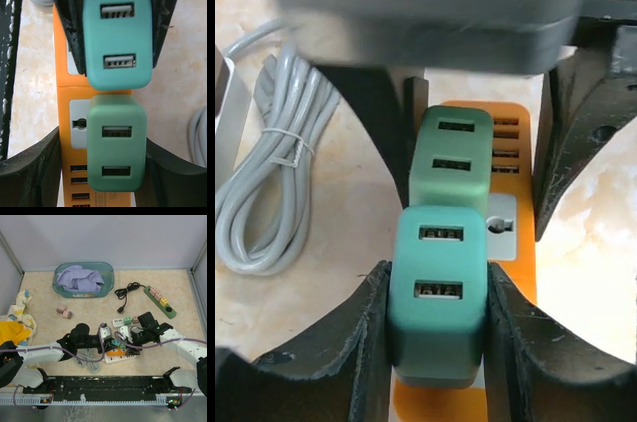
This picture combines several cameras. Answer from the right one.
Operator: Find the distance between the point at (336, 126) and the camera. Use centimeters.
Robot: Roughly 31.2 centimeters.
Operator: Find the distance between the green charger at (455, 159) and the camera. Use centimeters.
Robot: Roughly 14.2 centimeters.
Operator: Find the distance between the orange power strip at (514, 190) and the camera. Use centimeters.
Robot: Roughly 19.0 centimeters.
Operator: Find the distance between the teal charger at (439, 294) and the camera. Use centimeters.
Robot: Roughly 11.6 centimeters.
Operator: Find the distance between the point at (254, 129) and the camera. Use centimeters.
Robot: Roughly 31.0 centimeters.
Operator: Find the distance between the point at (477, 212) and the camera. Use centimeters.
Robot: Roughly 12.9 centimeters.
